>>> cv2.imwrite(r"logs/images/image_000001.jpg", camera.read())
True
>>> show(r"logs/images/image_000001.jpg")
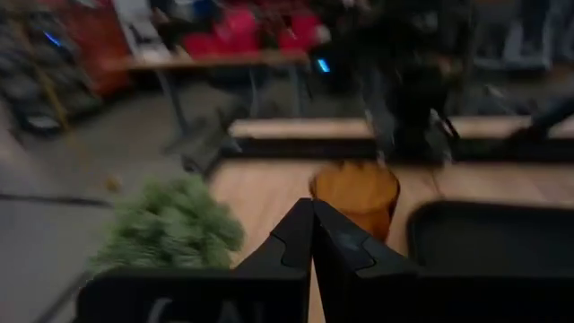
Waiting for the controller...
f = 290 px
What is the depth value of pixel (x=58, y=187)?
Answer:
About 2.15m.
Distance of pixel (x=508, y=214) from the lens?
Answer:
The depth is 0.37m.
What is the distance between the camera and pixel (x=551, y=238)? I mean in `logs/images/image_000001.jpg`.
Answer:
Its depth is about 0.34m.
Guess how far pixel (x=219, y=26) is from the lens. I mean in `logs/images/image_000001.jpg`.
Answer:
The camera is 1.89m from pixel (x=219, y=26).
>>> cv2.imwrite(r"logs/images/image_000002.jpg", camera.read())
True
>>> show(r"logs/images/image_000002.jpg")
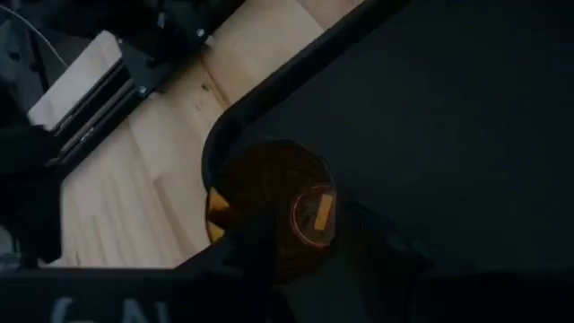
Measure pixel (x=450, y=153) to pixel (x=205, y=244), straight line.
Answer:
Around 0.24m, point to point.
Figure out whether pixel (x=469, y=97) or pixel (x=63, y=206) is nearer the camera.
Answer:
Going with pixel (x=469, y=97).
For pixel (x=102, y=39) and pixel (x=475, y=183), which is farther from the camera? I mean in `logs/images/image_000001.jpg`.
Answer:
I think pixel (x=102, y=39).
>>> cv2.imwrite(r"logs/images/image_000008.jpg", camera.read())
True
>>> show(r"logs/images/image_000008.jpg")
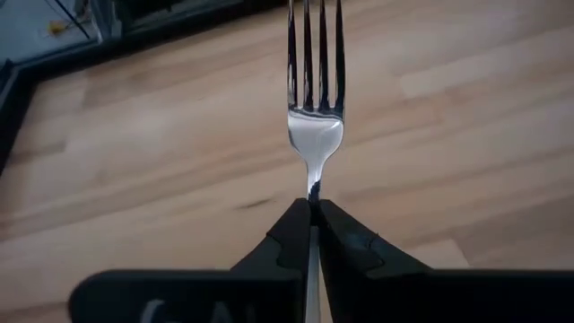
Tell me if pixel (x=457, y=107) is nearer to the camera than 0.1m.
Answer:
nope
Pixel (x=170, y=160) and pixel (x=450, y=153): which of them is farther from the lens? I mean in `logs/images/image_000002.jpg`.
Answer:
Pixel (x=170, y=160) is farther.
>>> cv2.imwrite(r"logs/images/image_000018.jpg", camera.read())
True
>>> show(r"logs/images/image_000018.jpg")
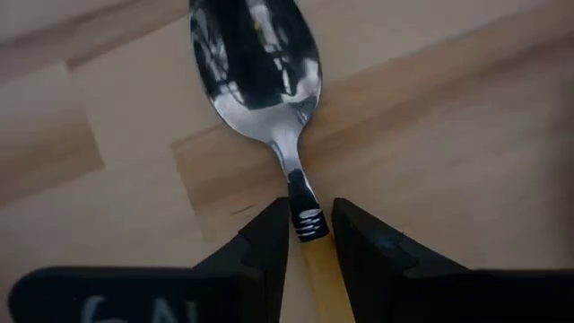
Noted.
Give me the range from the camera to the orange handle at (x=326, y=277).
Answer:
I'd say 0.11m.
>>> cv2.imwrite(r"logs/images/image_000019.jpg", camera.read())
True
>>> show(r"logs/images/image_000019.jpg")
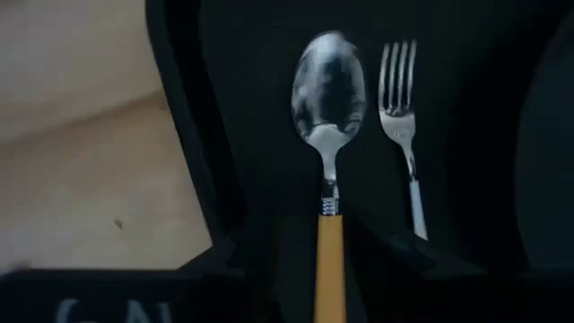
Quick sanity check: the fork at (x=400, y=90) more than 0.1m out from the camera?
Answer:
yep
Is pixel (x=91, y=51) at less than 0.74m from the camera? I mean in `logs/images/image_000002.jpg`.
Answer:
yep
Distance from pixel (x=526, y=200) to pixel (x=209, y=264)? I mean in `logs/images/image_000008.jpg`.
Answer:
Around 0.16m.
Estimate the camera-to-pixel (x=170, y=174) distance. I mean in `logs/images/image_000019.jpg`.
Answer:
Roughly 0.15m from the viewpoint.
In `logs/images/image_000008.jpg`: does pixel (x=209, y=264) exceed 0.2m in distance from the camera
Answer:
nope
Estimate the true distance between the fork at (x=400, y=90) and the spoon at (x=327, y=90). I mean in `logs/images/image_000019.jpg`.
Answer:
Roughly 0.04m in a straight line.
